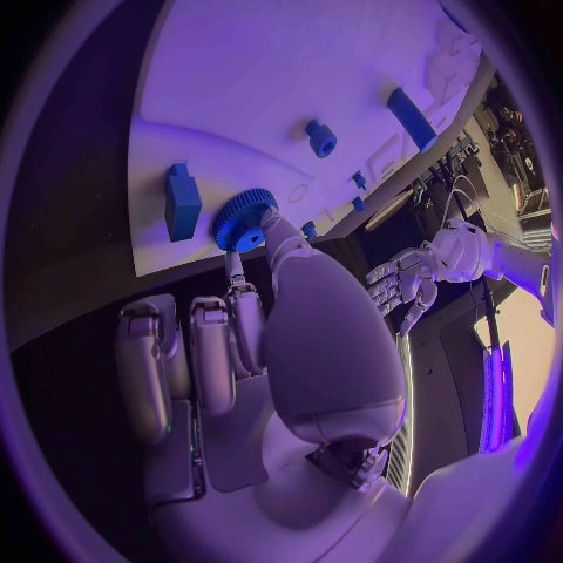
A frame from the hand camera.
[request] Which one's nearer, the point at (x=218, y=131) or the point at (x=169, y=256)? Reply in plain English.
[reply] Of the point at (x=218, y=131) and the point at (x=169, y=256), the shallower in depth is the point at (x=218, y=131).
[request] How far from the camera would you say the point at (x=314, y=110) is? Round it. Reply in plain English.
[reply] The z-distance from the camera to the point at (x=314, y=110) is 0.06 m.
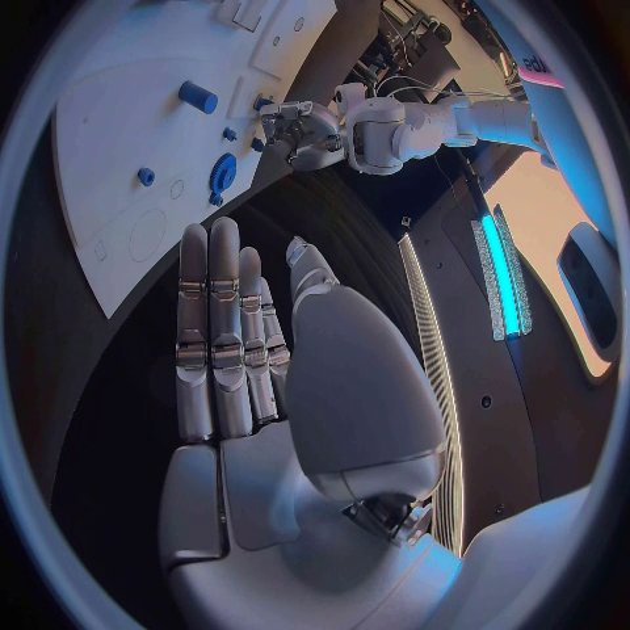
[request] Which one's nearer, the point at (x=374, y=211) or the point at (x=415, y=269)? Reply in plain English.
[reply] Of the point at (x=374, y=211) and the point at (x=415, y=269), the shallower in depth is the point at (x=415, y=269).
[request] How far from the camera would you say the point at (x=255, y=127) is? Round it. Reply in plain English.
[reply] The z-distance from the camera to the point at (x=255, y=127) is 0.25 m.
